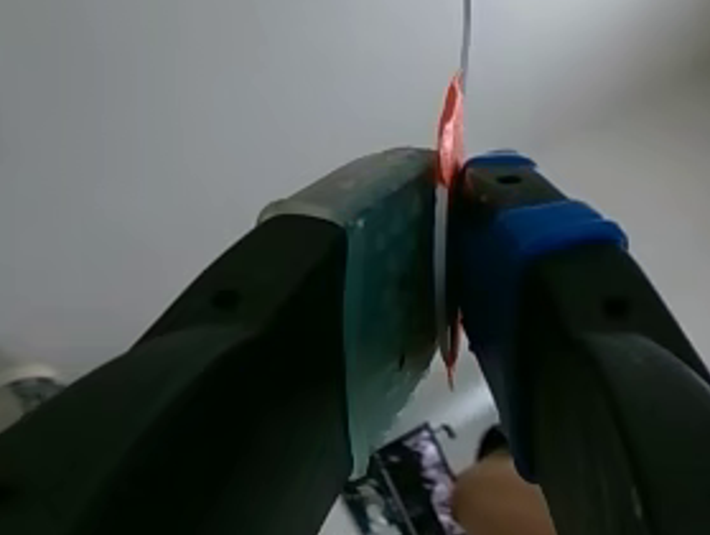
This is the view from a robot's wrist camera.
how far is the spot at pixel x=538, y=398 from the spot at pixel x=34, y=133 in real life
1.586 m
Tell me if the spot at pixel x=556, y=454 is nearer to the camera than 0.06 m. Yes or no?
No
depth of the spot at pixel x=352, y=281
0.103 m
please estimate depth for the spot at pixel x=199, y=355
0.083 m
